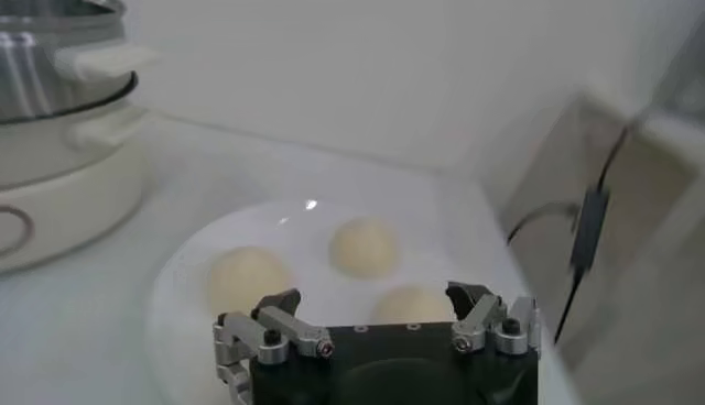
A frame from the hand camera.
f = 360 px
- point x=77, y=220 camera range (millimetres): 365
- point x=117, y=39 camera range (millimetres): 349
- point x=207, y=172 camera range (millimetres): 567
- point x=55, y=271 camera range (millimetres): 354
